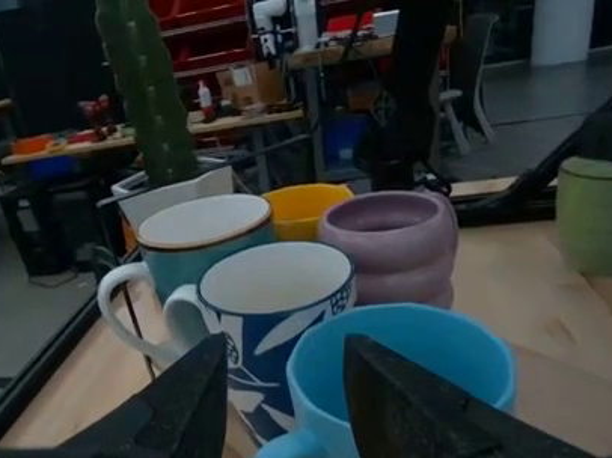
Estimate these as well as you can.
- is the blue mug at x=460, y=356 on the gripper's right side
Yes or no?
- Yes.
- how far till the fingertips are even with the blue mug at x=460, y=356
- About 84mm.
- In which direction and by how much should the end effector translate sideways to align with the white mug at x=201, y=240?
- 40mm to the left.
- How far off is the orange mug at x=308, y=204 from the hand's fingertips?
- About 286mm.
